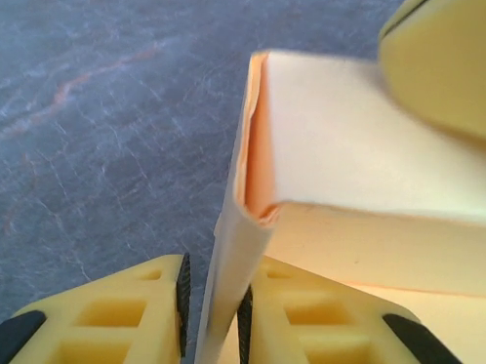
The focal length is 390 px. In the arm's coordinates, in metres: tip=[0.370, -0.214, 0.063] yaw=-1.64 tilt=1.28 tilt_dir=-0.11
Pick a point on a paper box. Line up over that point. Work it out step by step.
Paper box: pixel (359, 149)
Going straight down, the gripper lands at: (212, 272)
Offset right in the image: about 0.021 m
Offset up in the image: about 0.000 m
Image right, in the arm's axes = (cos(yaw), sin(yaw)) = (cos(-1.64), sin(-1.64)) = (-0.069, -0.998)
Image up, in the arm's axes = (-sin(yaw), cos(yaw)) = (0.998, -0.069)
Move = offset right * image right + offset up * image up = 0.021 * (-0.069, -0.998) + 0.000 * (0.998, -0.069) = (-0.001, -0.021) m
Goal = tip + move = (0.370, -0.214) + (-0.001, -0.021) = (0.369, -0.235) m
Length of the move = sqrt((-0.001)^2 + (-0.021)^2) = 0.021 m
Lined up already (within 0.02 m)? 0.021 >= 0.02, so no
